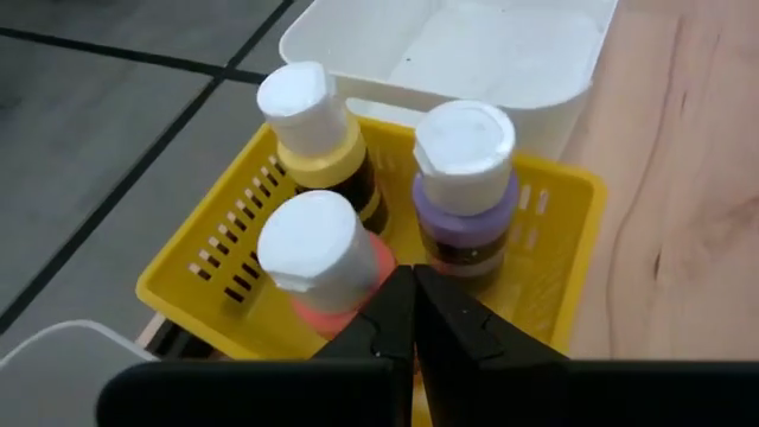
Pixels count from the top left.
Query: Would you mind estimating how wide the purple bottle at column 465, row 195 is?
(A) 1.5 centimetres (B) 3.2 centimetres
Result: (B) 3.2 centimetres
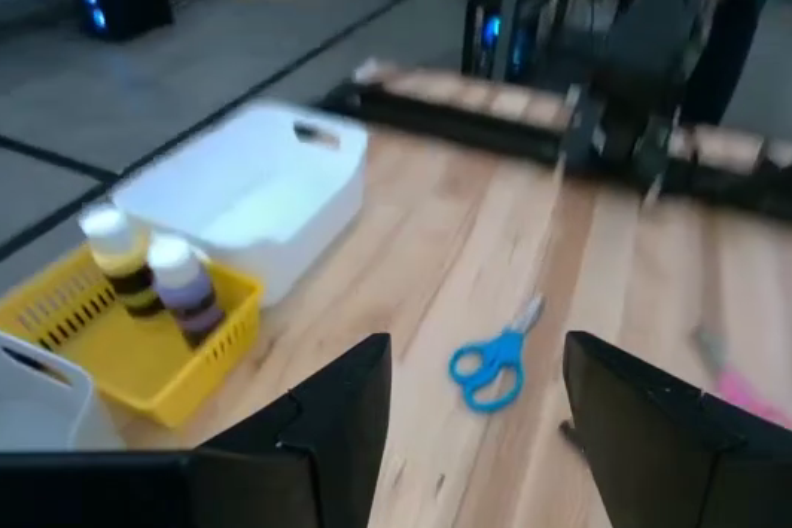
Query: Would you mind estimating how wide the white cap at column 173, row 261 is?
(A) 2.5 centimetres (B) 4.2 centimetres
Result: (A) 2.5 centimetres
